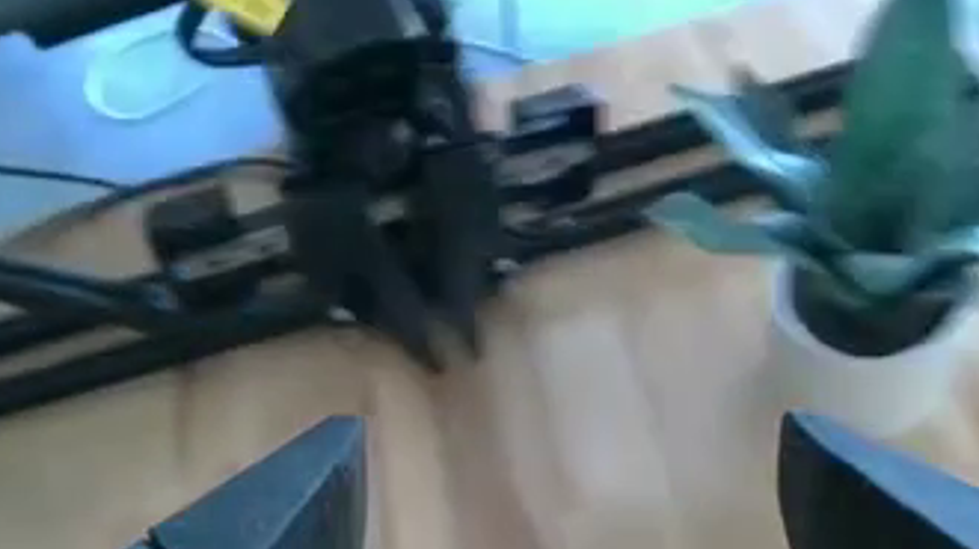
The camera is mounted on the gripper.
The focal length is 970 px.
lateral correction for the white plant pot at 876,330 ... Right.
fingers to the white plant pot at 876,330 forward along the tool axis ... 32 cm.
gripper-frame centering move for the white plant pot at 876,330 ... 17 cm to the right, then 12 cm down.
